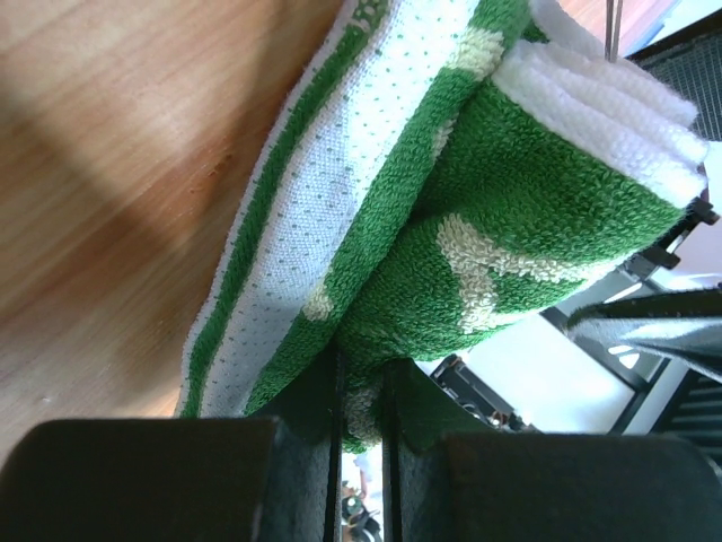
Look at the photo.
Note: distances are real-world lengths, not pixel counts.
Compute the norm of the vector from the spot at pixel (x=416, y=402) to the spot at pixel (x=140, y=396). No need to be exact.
~65 millimetres
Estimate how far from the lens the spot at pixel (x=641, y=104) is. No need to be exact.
~74 millimetres
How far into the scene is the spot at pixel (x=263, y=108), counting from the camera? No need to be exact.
~64 millimetres
